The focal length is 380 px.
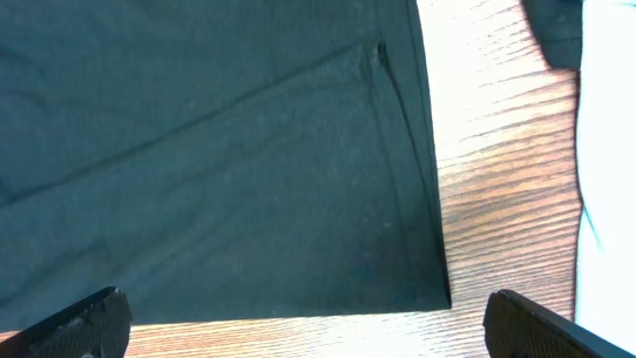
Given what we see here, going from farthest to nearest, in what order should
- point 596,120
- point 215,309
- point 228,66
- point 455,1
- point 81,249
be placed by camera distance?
point 81,249 → point 215,309 → point 228,66 → point 455,1 → point 596,120

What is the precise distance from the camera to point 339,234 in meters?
0.259

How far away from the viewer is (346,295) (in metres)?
0.262

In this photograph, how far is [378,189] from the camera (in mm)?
250

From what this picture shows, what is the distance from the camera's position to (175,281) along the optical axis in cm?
29.9

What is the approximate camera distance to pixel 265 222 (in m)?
0.273

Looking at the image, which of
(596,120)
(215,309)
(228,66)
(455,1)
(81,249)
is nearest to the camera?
(596,120)

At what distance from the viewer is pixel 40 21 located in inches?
12.28

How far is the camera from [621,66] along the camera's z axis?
0.195 m

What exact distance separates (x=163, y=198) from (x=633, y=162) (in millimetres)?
301

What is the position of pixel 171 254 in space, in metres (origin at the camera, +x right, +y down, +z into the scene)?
(-0.115, 0.059, 0.297)

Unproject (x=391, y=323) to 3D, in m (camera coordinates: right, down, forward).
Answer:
(0.048, 0.096, 0.256)

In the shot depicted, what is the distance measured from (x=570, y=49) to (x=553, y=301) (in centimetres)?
14.4

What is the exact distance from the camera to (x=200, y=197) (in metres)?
0.286

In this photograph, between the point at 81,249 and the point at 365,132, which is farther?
the point at 81,249

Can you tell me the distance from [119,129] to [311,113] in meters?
0.162

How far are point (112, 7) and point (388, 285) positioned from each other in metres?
0.296

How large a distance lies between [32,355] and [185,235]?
23.7 cm

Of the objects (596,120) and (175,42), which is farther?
(175,42)

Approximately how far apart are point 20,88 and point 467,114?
1.207 ft

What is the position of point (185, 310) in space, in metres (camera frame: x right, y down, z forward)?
(-0.104, 0.103, 0.299)

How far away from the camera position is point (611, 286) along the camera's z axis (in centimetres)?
21.4

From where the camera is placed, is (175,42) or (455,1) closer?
(455,1)
